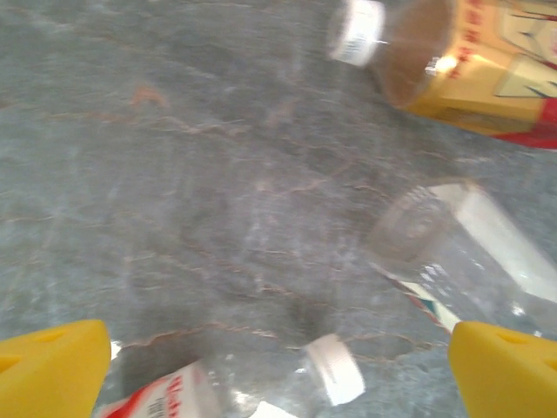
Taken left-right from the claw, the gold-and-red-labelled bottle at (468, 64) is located 0.09 meters right.
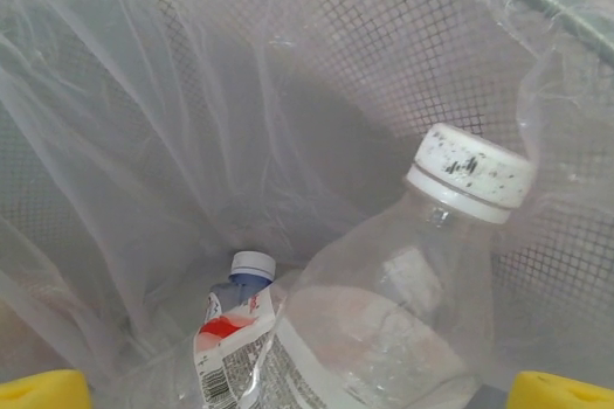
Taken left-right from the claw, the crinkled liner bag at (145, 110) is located 0.06 meters left.
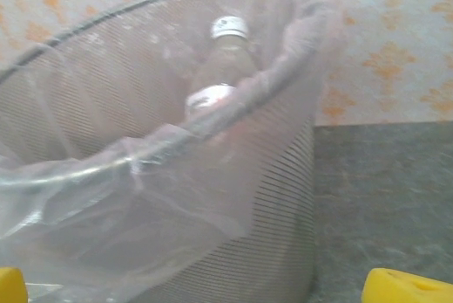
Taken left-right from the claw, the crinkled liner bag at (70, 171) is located 0.05 meters left.
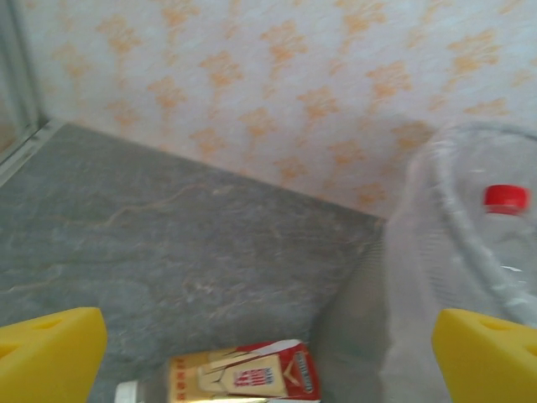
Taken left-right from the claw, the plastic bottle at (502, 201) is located 0.20 meters right.
